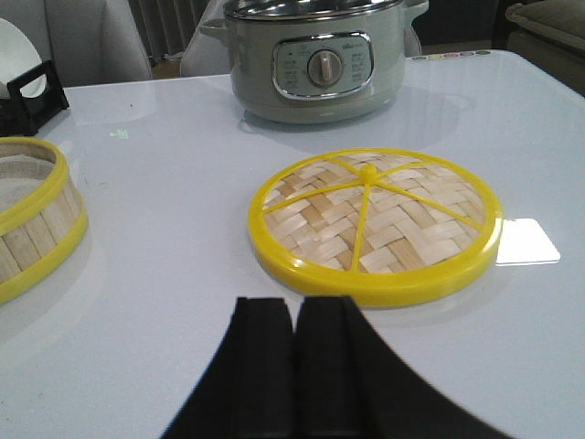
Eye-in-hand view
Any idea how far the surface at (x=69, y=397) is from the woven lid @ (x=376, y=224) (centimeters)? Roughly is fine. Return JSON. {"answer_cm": 24}
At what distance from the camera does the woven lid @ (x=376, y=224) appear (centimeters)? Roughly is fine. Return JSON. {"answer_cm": 35}
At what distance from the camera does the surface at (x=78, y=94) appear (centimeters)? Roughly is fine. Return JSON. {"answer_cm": 81}
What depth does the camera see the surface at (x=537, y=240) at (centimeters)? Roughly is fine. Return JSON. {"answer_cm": 37}
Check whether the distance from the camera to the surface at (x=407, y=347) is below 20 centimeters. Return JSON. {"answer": false}
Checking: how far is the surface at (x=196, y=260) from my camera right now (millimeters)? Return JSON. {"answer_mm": 389}
